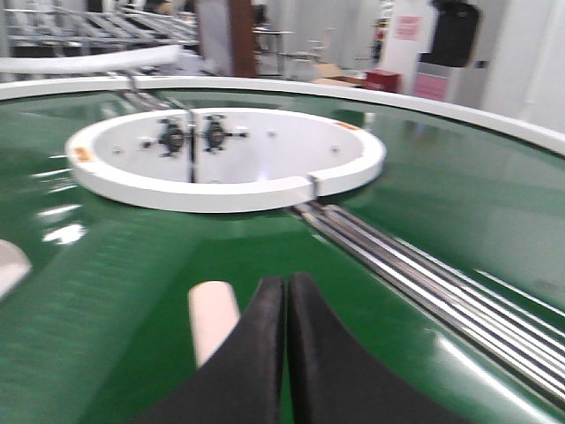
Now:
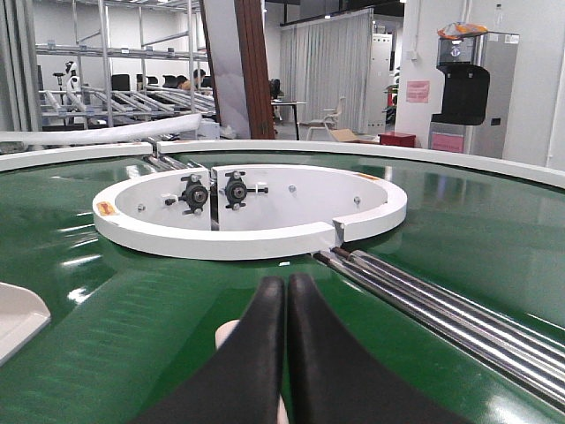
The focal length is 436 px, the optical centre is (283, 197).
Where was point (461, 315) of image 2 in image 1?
[419, 272]
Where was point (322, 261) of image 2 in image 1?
[297, 214]
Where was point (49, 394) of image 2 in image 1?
[33, 344]
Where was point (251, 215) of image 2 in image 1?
[229, 159]
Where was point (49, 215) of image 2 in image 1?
[22, 157]
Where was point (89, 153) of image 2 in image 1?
[62, 86]
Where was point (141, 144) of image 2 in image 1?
[117, 78]
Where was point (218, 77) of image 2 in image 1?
[200, 5]
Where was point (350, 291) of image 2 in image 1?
[321, 246]
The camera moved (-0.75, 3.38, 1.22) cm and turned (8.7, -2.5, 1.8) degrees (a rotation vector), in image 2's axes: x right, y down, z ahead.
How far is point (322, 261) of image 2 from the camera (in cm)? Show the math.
Same point in image 1: (297, 214)
Lens distortion: small
Corrected for the turn = (297, 214) rotated by (-8.7, 2.5, -1.8) degrees = (318, 281)
Shift in y = 281 − 261 = 20 px
Pixels from centre = 281 − 197 = 84 px
Depth = (focal length × move down − pixels from centre × move ahead) / shift = (436 × 3.38 − 84 × 1.22) / 20 = (1473.68 − 102.48) / 20 = 1371.2 / 20 = 68.6 cm
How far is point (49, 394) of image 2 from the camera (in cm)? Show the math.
Same point in image 1: (33, 344)
Lens distortion: small
Corrected for the turn = (33, 344) rotated by (-8.7, 2.5, -1.8) degrees = (48, 426)
Shift in y = 426 − 394 = 32 px
Pixels from centre = 426 − 197 = 229 px
Depth = (focal length × move down − pixels from centre × move ahead) / shift = (436 × 3.38 − 229 × 1.22) / 32 = (1473.68 − 279.38) / 32 = 1194.3 / 32 = 37.3 cm
